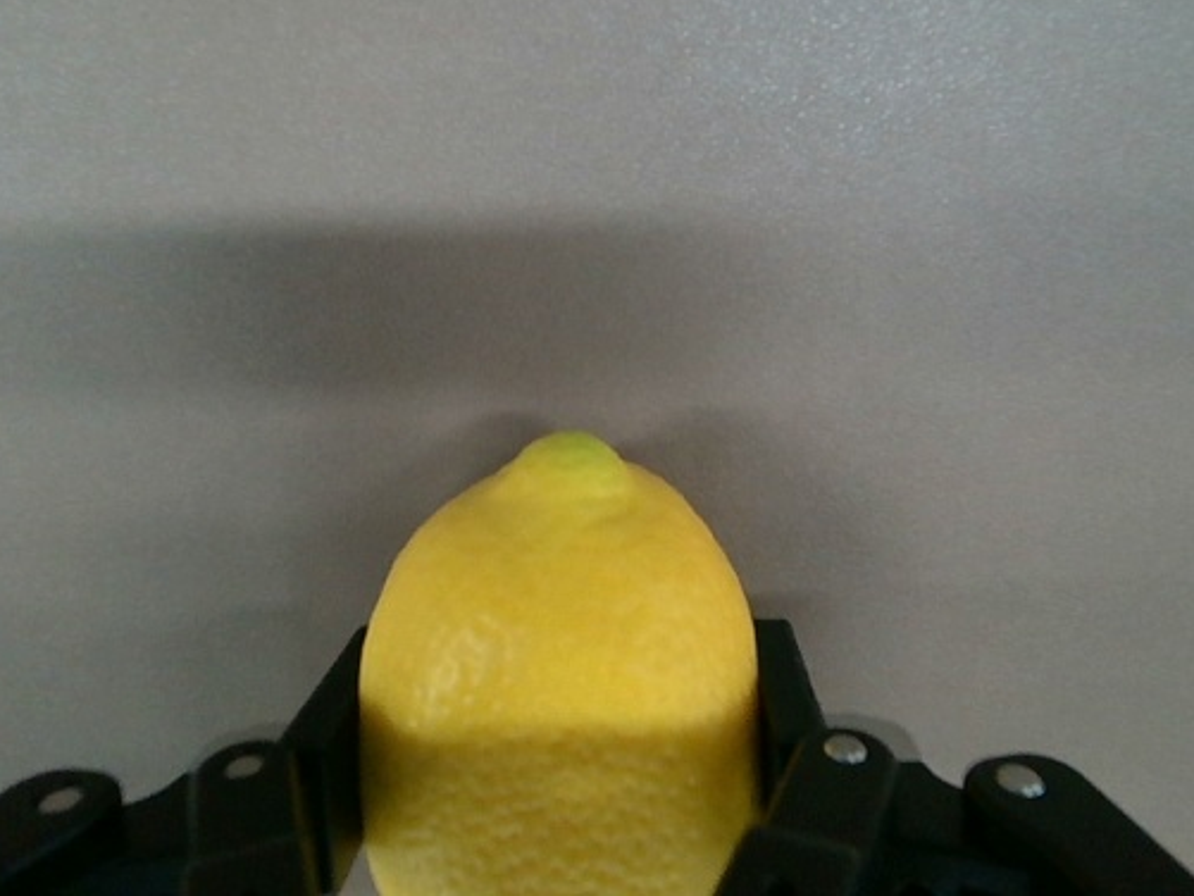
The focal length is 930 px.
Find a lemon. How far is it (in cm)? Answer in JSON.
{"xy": [561, 670], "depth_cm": 11.5}
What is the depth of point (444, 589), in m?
0.123
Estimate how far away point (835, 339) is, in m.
0.160
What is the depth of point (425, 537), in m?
0.132
